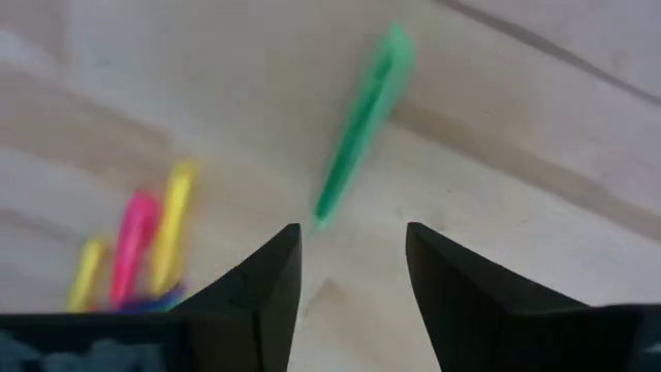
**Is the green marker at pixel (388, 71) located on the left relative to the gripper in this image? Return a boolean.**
false

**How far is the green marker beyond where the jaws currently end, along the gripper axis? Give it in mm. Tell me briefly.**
37 millimetres forward.

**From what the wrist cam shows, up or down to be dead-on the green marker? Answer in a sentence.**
Shift up.

